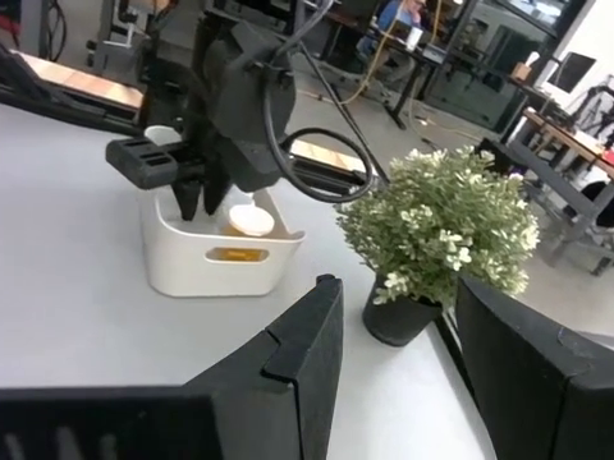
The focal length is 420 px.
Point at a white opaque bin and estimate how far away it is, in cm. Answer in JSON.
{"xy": [188, 274], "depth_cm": 36.5}
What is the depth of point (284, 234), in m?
0.441
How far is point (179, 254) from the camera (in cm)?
35.1
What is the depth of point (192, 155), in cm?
37.0
